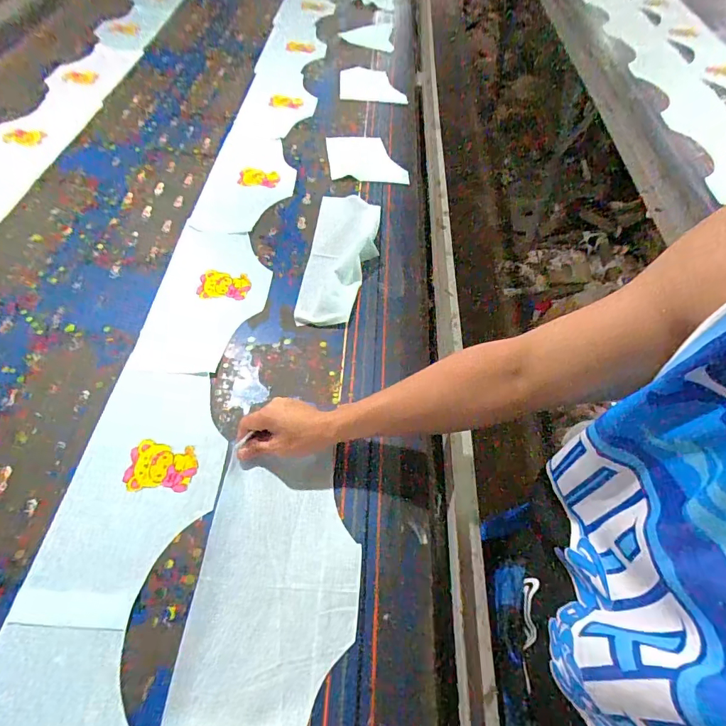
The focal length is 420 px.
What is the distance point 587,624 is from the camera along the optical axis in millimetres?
288

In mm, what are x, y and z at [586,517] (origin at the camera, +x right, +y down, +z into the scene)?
(187, 129, 351)

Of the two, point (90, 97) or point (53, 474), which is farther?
point (90, 97)

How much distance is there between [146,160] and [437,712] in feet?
3.406

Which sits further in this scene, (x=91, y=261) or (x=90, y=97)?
(x=90, y=97)

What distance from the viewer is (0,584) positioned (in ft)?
1.522

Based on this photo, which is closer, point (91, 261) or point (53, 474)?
point (53, 474)

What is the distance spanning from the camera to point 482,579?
1.619 ft

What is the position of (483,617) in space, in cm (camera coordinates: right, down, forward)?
(13.6, 28.7, 47.3)

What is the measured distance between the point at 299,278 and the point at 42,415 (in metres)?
0.429

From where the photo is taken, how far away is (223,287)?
0.709 m

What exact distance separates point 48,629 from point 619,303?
634 mm

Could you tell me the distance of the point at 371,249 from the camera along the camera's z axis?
2.496 ft

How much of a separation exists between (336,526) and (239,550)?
0.115 meters

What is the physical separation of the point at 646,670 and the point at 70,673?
0.510m

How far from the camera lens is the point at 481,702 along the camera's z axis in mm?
427

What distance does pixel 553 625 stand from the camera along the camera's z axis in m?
0.310

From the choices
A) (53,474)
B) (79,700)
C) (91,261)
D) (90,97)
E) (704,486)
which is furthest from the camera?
(90,97)

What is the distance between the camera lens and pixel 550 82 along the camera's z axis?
2032 mm

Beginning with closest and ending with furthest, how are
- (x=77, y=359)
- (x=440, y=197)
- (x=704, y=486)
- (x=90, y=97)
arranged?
(x=704, y=486) < (x=77, y=359) < (x=440, y=197) < (x=90, y=97)

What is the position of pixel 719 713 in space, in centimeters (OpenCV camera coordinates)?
(16.3, 16.0, 19.2)

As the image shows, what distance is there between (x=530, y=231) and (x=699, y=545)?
77.34 inches

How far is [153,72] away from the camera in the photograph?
39.88 inches
